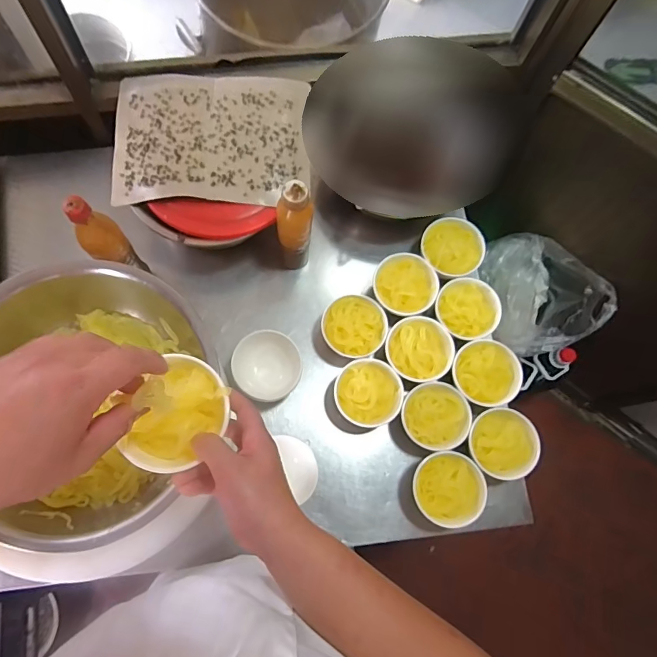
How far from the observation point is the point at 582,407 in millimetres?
1714

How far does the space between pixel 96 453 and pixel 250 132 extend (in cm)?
65.0

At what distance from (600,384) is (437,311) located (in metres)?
1.19

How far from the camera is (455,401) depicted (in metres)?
0.73

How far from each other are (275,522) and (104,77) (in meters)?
0.85

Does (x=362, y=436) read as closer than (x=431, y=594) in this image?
Yes

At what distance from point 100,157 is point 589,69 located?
0.93 meters

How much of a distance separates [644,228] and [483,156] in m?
0.60

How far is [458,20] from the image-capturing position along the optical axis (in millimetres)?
2110

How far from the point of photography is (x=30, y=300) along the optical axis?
25.29 inches

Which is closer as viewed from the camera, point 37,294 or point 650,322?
point 37,294

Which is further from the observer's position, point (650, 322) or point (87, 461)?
point (650, 322)

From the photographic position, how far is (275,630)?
331 mm

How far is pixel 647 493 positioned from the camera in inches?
65.72

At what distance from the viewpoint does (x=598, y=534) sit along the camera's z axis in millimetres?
1640

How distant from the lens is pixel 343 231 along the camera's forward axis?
96.1cm

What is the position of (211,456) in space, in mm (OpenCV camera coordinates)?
(-108, 118, 373)

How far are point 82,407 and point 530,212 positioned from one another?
1.20m

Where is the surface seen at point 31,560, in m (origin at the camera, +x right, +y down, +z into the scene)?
(-0.449, 0.350, 0.575)

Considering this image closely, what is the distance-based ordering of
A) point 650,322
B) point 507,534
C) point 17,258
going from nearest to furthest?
point 17,258, point 650,322, point 507,534

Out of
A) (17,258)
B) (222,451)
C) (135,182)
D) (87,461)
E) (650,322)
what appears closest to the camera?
(87,461)

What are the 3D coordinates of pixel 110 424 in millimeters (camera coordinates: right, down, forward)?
(-158, 70, 290)

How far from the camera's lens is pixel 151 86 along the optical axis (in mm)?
784
